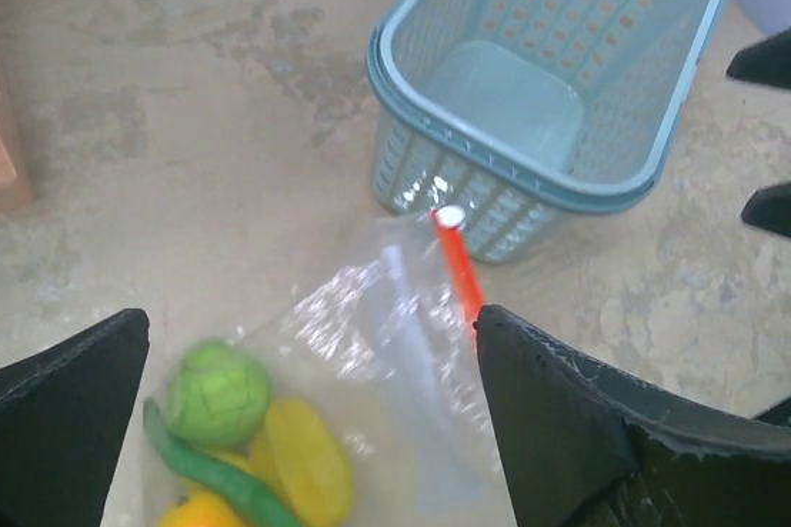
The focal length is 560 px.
Only counting the approach direction, the yellow fruit near 313,469 is forward of the fingertip plane by 1.4 inches.
